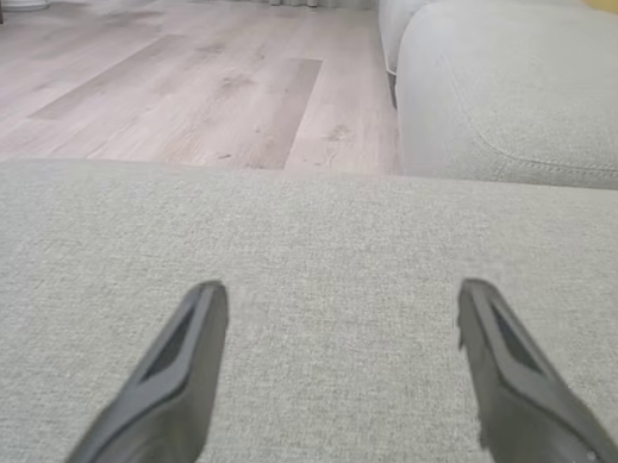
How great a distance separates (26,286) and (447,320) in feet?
0.64

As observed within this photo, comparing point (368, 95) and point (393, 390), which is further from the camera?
point (368, 95)

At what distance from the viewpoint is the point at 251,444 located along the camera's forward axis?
0.20 m

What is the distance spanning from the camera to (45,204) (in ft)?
1.20

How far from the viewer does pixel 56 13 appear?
2.97 metres

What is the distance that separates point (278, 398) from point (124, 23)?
113.99 inches

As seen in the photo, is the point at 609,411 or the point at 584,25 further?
the point at 584,25

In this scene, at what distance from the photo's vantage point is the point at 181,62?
217.5 cm

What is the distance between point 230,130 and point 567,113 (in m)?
1.05

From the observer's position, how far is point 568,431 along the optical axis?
0.07 meters

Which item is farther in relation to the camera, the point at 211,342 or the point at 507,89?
the point at 507,89

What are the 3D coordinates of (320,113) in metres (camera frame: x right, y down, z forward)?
(0.038, -0.343, 1.724)

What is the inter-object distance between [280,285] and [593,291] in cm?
15.1

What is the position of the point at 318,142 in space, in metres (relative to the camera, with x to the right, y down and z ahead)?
(0.028, -0.229, 1.523)

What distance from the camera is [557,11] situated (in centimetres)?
121.2

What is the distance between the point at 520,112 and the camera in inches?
25.60

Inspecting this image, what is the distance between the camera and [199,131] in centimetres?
154.6

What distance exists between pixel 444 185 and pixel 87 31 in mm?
2564

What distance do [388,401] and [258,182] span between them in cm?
22.4

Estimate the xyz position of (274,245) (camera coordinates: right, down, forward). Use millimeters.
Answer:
(-18, 8, 312)

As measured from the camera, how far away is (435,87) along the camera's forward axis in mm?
899

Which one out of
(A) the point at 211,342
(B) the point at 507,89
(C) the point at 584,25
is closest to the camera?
(A) the point at 211,342

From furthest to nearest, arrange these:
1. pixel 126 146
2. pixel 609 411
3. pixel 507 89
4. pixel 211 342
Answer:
pixel 126 146, pixel 507 89, pixel 609 411, pixel 211 342
